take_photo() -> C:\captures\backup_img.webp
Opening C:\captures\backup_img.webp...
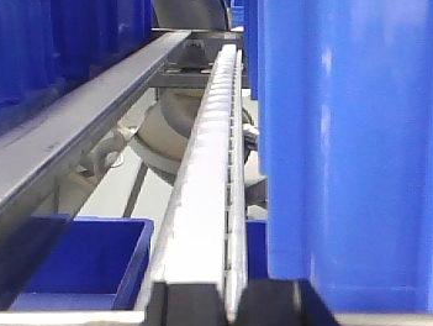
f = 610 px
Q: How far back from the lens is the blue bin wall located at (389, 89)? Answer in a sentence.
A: I'd say 0.169 m.
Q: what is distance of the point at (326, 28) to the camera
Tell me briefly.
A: Looks like 0.167 m.
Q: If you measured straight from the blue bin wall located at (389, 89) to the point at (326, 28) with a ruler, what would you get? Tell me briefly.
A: Approximately 0.024 m.
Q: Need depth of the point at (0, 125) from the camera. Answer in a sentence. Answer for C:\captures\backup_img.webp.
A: The depth is 0.407 m.
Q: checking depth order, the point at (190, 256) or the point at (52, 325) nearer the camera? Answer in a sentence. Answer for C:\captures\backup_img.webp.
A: The point at (52, 325) is closest.
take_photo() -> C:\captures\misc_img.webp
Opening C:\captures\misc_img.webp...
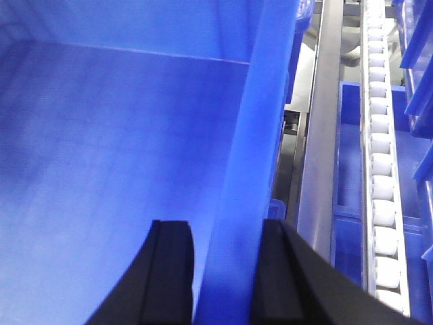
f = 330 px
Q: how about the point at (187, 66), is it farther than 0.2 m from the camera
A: Yes.
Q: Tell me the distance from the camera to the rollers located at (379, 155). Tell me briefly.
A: 0.441 m, roughly.
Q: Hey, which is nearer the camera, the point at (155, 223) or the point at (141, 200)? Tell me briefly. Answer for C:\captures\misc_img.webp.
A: The point at (155, 223), it seems.
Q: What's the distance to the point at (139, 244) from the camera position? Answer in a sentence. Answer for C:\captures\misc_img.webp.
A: That's 0.283 m.
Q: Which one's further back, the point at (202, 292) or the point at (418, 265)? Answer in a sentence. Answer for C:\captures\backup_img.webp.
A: My answer is the point at (418, 265).
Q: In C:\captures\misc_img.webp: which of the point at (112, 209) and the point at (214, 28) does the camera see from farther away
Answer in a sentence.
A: My answer is the point at (214, 28).
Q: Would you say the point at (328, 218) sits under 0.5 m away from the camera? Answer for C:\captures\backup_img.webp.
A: Yes.
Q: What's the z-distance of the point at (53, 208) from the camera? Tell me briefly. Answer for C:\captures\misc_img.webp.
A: Close to 0.288 m.
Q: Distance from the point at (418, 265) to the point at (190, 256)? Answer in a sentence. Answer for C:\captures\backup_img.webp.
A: That's roughly 0.101 m.
